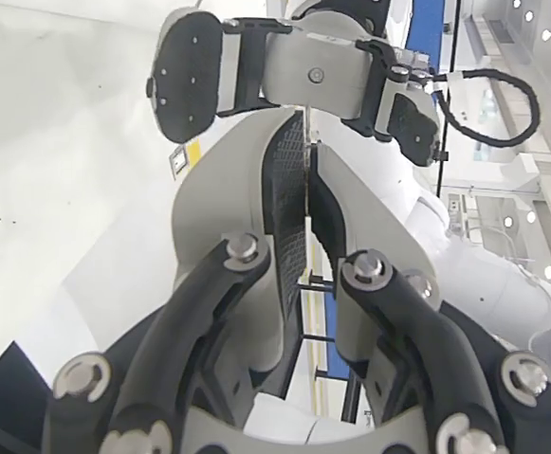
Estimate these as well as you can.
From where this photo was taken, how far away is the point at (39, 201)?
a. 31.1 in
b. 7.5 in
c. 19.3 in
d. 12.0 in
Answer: d.
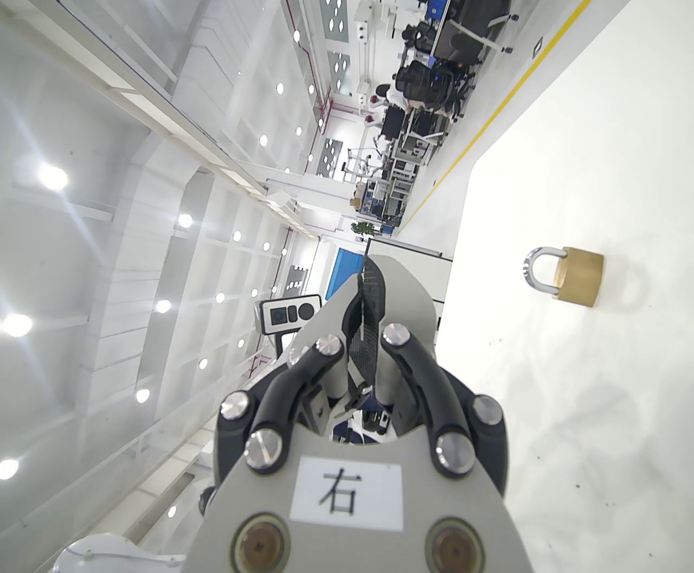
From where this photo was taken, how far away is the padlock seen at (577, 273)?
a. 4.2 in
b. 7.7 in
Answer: b.
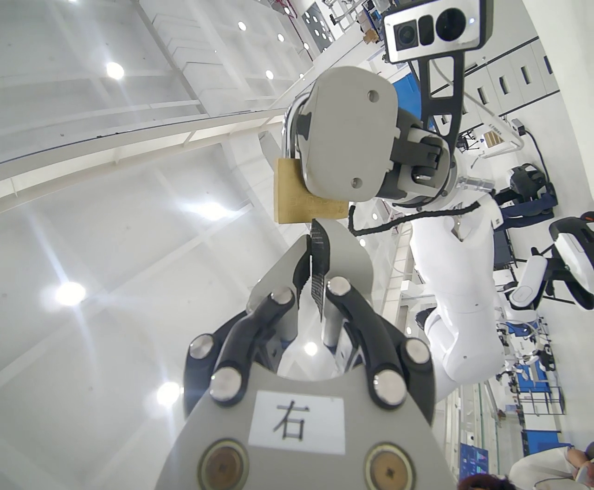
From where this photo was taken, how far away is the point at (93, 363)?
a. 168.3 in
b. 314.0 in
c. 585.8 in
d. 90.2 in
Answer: d.
